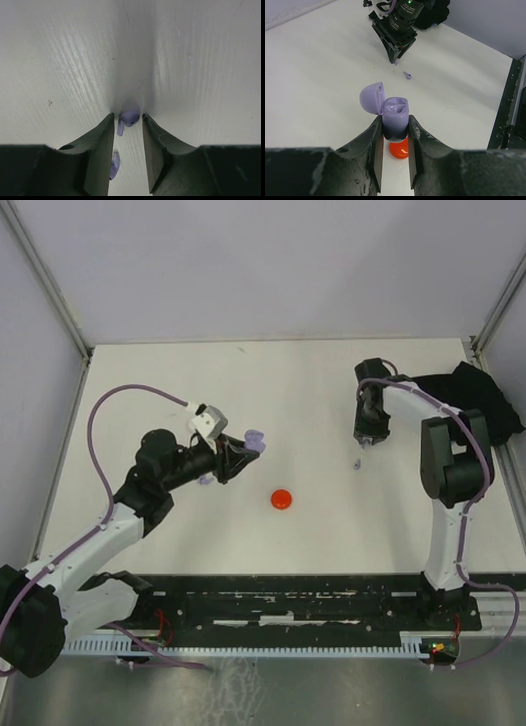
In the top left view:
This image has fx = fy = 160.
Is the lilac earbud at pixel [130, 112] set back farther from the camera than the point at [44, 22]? yes
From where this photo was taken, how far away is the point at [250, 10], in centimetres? approx. 10.9 cm
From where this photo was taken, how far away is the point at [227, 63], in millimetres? approx. 128 mm
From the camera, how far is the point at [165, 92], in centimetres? approx. 14.1 cm
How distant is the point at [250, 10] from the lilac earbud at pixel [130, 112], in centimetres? approx. 11.7 cm
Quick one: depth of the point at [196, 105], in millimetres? approx. 149 mm
